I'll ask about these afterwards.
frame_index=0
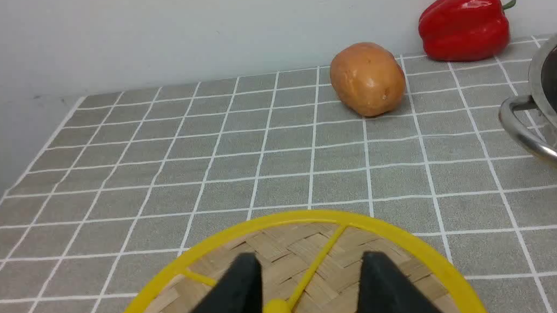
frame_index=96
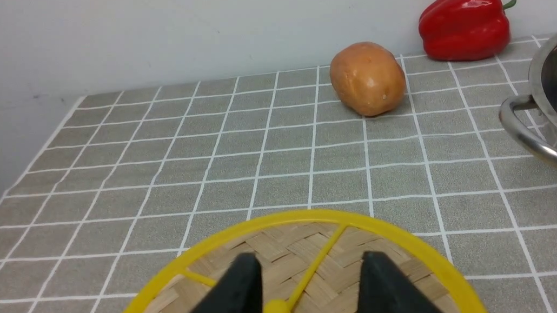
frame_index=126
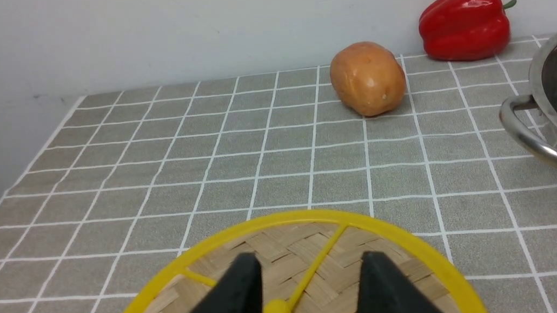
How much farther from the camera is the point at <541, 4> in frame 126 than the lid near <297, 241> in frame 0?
0.183 m
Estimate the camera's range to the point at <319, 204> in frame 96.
0.369 m
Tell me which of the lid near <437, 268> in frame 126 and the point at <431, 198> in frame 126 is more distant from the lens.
The point at <431, 198> in frame 126
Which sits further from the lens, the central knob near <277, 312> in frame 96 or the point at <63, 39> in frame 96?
The point at <63, 39> in frame 96
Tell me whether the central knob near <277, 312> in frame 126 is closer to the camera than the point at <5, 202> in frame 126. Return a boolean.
True
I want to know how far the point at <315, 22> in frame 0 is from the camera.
0.526 m
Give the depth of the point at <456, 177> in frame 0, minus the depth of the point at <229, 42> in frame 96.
-0.181 m
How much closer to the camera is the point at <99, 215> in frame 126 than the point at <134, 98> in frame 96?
0.160 m
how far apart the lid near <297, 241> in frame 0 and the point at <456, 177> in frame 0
0.138 m
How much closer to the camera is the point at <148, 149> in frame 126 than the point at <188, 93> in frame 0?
0.083 m
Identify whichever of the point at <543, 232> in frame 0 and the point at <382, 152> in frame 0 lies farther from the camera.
The point at <382, 152> in frame 0
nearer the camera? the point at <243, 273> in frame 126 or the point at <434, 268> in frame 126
The point at <243, 273> in frame 126
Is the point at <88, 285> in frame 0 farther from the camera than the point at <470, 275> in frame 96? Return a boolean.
True
